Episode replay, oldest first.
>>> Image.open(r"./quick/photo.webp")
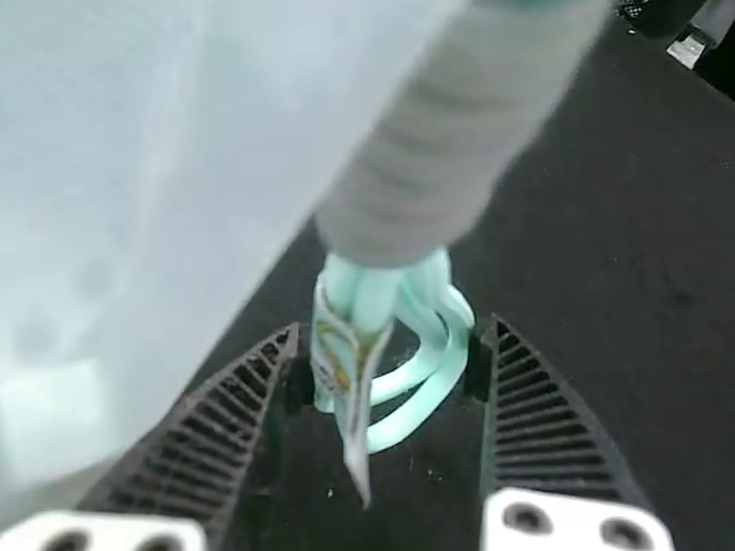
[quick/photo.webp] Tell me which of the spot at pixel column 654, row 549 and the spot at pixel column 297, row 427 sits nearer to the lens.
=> spot at pixel column 654, row 549
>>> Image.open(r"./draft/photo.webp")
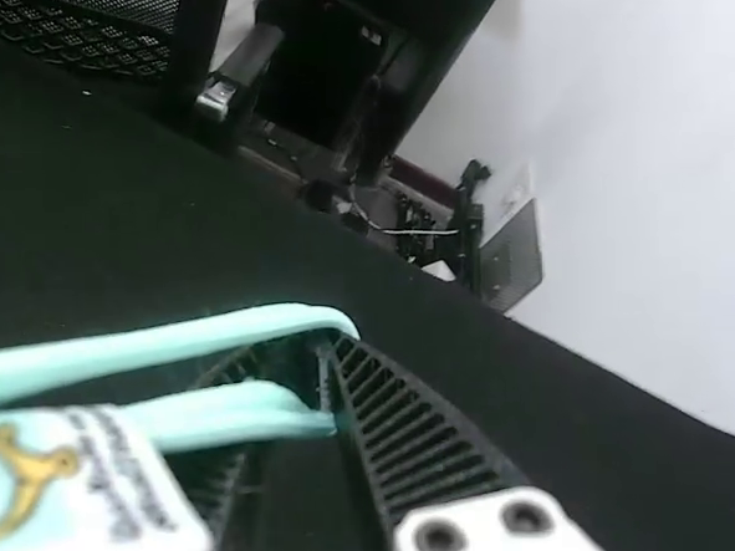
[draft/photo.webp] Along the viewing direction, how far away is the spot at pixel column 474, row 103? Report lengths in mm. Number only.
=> 1536
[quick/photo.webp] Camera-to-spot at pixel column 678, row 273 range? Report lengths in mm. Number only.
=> 270
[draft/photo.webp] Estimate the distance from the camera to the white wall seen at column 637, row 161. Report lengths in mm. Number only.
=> 1011
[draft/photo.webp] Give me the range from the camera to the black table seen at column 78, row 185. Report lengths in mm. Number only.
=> 295
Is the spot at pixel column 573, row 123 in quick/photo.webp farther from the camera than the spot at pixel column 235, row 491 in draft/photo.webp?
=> yes
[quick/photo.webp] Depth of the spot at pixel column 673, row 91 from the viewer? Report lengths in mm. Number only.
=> 332
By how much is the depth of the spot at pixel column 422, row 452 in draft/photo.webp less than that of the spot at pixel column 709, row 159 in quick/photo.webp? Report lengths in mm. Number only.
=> 215
